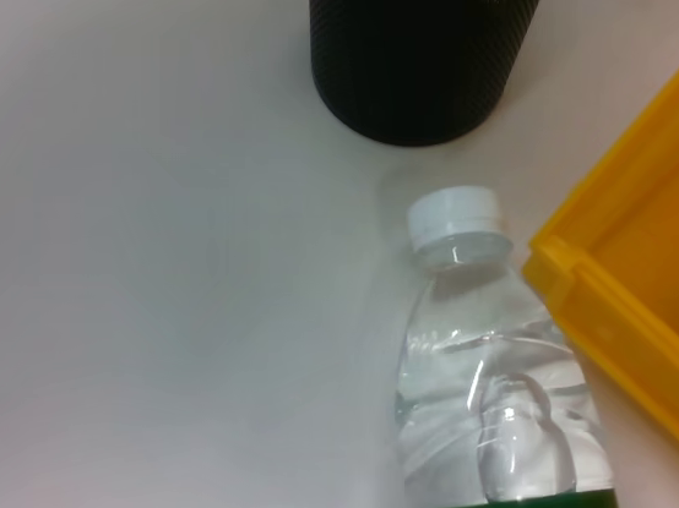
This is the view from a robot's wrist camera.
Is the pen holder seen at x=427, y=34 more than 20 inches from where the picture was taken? Nope.
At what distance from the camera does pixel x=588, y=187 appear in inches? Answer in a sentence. The distance from the camera to pixel x=588, y=187 is 7.9 inches.
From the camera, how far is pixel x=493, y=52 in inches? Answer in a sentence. In camera coordinates, pixel x=493, y=52 has a depth of 10.0 inches.
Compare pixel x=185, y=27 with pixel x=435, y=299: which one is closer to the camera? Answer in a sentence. Of pixel x=185, y=27 and pixel x=435, y=299, the shallower in depth is pixel x=435, y=299.
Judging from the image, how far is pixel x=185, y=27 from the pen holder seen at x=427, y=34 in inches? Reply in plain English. Straight-line distance, pixel x=185, y=27 to the pen holder seen at x=427, y=34: 4.7 inches.
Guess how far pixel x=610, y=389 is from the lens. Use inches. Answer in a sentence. From where the picture was taken, pixel x=610, y=389 is about 10.3 inches away.
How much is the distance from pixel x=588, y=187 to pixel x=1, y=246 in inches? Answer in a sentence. In the real scene, pixel x=588, y=187 and pixel x=1, y=246 are separated by 8.0 inches, point to point.
